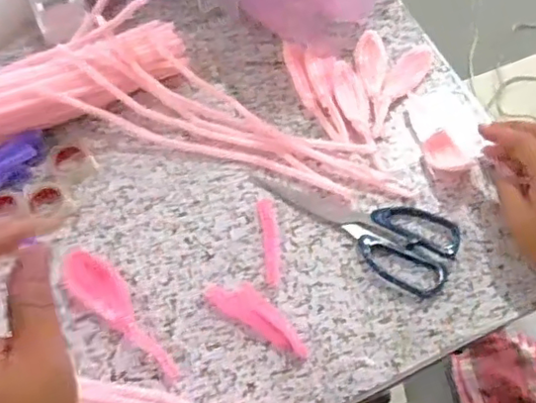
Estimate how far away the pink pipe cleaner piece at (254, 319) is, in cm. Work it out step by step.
Edges: (206, 287), (307, 350)
Physical span ≈ 9.2 cm
Span in pixels = √((307 − 206)² + (350 − 287)²) = 119 px
Focal length ≈ 590 px
Depth = focal length × physical span / span in pixels = 590 × 9.2 / 119 = 45.6 cm
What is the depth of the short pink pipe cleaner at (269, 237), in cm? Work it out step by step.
Edges: (265, 198), (276, 287)
Physical span ≈ 7.4 cm
Span in pixels = √((276 − 265)² + (287 − 198)²) = 90 px
Depth = focal length × physical span / span in pixels = 590 × 7.4 / 90 = 48.5 cm
